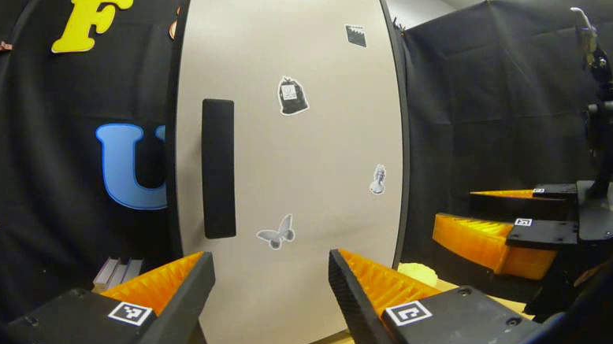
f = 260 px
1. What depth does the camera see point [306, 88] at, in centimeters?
Approx. 31.8 centimeters
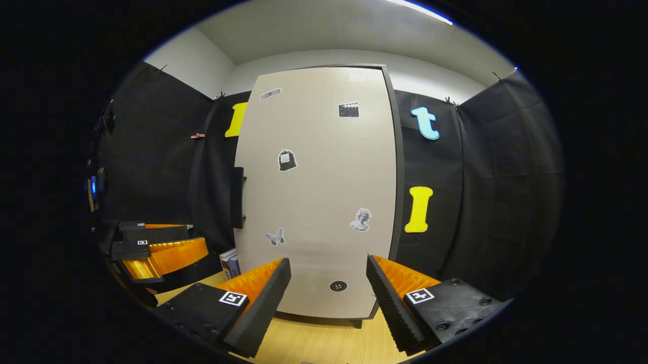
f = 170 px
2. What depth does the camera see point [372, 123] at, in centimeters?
Approx. 32.0 centimeters
